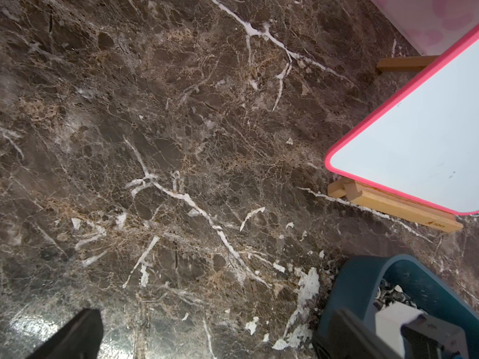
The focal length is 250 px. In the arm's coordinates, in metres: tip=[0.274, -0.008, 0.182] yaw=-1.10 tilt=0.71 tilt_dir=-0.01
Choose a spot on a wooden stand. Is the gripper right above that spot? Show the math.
Wooden stand: pixel (369, 197)
Going straight down, the gripper lands at: (153, 259)
Error right in the picture ≈ 0.229 m
Error up in the picture ≈ 0.060 m
Picture right, in the arm's axes = (cos(yaw), sin(yaw)) = (cos(-1.10), sin(-1.10)) = (0.454, -0.891)
Picture up, in the arm's axes = (-sin(yaw), cos(yaw)) = (0.891, 0.454)
Move = error right × picture right + error up × picture up = 0.229 × (0.454, -0.891) + 0.060 × (0.891, 0.454) = (0.157, -0.177) m
New position = tip + move = (0.274, -0.008) + (0.157, -0.177) = (0.431, -0.185) m
Length of the move = √(0.157² + (-0.177)²) = 0.237 m
Lined up (within 0.02 m)? 0.237 ≥ 0.02, so no
